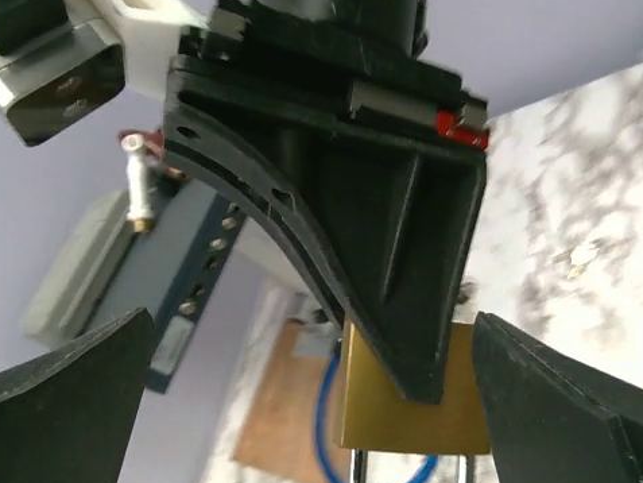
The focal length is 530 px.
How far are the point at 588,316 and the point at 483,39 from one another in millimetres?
430

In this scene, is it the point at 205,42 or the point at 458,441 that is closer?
the point at 205,42

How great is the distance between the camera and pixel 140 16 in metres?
0.151

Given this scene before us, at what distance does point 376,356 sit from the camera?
0.169 metres

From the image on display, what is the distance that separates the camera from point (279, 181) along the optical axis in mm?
152

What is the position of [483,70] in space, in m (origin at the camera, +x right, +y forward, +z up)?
(0.246, 0.804, 0.259)

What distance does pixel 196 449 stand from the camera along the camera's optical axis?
82.2 cm

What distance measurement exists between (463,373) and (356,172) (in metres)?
0.077

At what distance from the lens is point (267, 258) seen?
0.719 m

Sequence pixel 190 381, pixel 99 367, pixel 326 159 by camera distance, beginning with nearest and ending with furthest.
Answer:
pixel 99 367
pixel 326 159
pixel 190 381

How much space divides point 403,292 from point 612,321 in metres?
0.456

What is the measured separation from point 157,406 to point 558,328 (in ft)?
1.891

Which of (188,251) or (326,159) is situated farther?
(188,251)

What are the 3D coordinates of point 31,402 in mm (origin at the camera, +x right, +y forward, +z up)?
(-49, 89, -27)

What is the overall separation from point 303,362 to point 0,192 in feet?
1.544

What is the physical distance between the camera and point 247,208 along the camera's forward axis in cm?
19.2

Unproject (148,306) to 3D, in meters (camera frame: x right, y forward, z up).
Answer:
(-0.161, 0.496, -0.061)

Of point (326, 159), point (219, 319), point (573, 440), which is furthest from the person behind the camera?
point (219, 319)

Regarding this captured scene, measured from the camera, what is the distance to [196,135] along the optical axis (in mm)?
155

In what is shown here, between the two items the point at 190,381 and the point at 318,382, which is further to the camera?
the point at 190,381

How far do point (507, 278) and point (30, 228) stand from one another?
622 millimetres

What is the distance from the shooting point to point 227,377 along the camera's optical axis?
0.890 metres

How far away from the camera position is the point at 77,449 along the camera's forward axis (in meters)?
0.105
